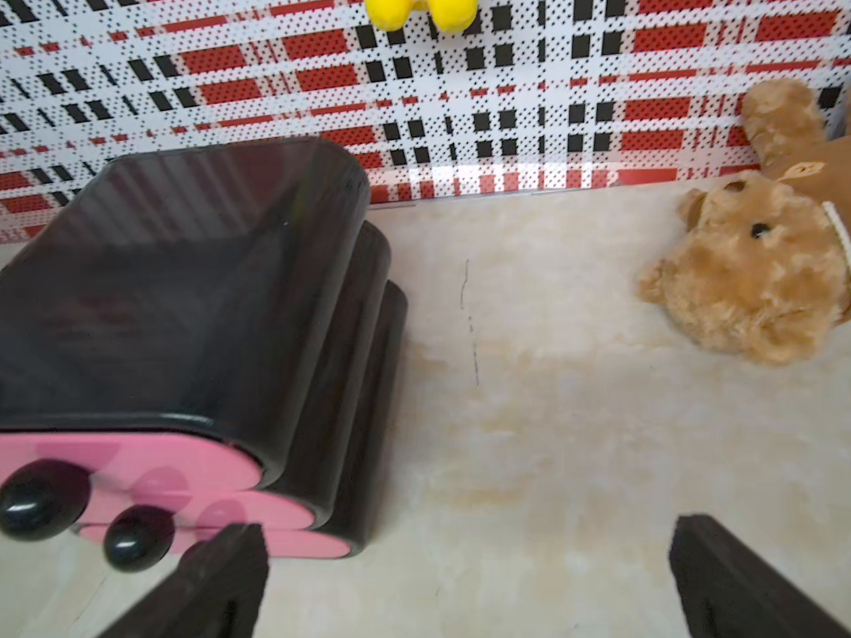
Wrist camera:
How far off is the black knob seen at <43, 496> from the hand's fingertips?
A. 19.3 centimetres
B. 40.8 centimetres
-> A
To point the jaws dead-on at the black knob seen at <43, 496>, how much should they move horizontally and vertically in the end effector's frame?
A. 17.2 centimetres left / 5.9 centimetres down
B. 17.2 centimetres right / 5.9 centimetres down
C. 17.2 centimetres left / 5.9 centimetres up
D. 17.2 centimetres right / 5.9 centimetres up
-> A
